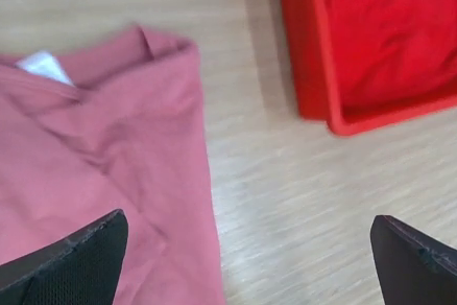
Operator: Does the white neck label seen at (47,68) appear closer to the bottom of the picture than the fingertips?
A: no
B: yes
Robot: A: no
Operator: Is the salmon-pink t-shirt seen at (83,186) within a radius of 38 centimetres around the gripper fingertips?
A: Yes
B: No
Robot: A: Yes
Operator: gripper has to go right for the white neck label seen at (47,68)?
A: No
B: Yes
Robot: A: No
